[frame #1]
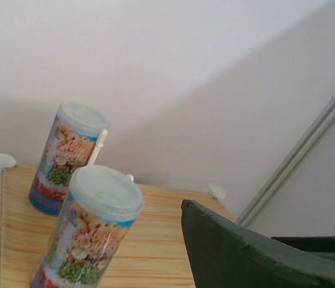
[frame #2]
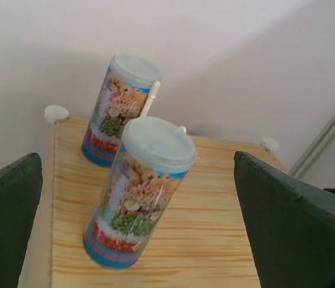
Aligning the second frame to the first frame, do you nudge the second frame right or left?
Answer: Left
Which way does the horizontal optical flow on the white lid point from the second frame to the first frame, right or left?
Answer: Left
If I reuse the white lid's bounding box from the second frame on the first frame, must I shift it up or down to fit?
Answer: Down
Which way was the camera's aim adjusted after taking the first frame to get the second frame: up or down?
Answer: Down
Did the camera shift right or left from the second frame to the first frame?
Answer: Right
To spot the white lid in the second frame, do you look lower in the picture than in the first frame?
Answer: No
